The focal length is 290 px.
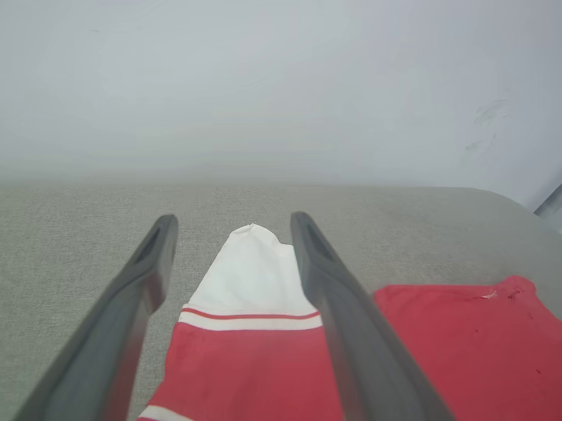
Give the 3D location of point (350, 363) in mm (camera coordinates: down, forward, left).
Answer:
(32, 62, -14)

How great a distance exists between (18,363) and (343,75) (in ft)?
2.000

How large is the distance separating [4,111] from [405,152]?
2.719 ft

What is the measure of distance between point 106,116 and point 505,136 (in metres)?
0.957

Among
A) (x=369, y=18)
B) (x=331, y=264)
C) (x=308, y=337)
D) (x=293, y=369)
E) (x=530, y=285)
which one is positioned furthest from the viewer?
(x=369, y=18)

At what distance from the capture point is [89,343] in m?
0.056

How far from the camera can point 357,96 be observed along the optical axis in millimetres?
591

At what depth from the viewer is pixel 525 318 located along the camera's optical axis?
13.15 inches

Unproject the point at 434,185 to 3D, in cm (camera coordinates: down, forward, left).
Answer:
(-7.2, 84.4, -42.6)

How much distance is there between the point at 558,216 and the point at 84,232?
54.34 inches

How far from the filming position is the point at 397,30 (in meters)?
0.525

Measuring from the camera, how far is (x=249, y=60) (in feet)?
1.577

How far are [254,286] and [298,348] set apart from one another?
0.071 m

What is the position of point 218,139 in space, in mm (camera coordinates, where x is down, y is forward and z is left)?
(-144, 559, 126)

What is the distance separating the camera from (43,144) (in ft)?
1.524

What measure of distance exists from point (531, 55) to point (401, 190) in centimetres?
46.5

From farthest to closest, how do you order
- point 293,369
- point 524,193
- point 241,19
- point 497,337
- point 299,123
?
1. point 524,193
2. point 299,123
3. point 241,19
4. point 497,337
5. point 293,369

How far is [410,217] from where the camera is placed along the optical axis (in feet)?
1.516

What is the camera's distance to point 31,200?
319 mm

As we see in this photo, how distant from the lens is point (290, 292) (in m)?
0.296

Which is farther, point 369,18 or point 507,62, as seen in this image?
point 507,62

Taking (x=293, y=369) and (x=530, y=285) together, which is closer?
(x=293, y=369)

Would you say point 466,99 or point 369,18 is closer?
point 369,18
